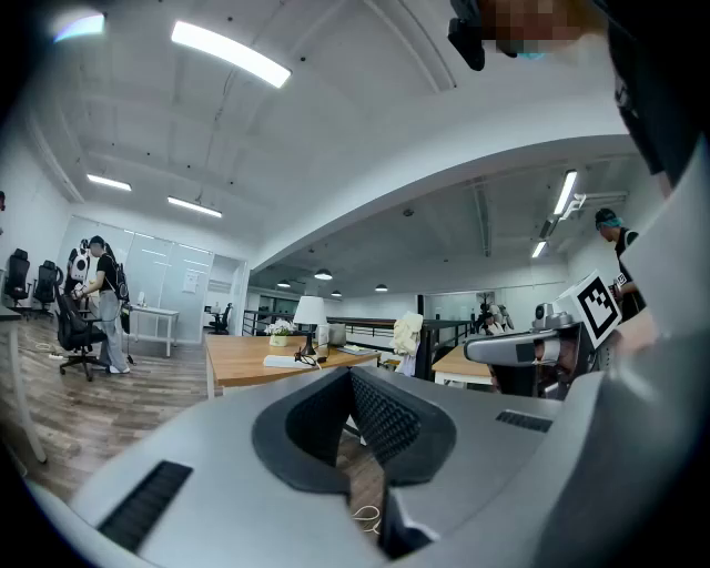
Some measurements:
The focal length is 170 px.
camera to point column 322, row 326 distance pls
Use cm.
Approximately 126 cm.

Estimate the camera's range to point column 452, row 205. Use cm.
It's about 303 cm away.

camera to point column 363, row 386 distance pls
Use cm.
Around 9 cm.

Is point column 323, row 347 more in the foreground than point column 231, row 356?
no

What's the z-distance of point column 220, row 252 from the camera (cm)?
Its depth is about 377 cm.

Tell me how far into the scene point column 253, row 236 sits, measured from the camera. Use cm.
Looks like 440 cm.

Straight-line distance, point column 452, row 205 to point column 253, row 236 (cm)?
Best guess: 519 cm.

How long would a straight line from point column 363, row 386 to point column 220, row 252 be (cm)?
Just about 522 cm.

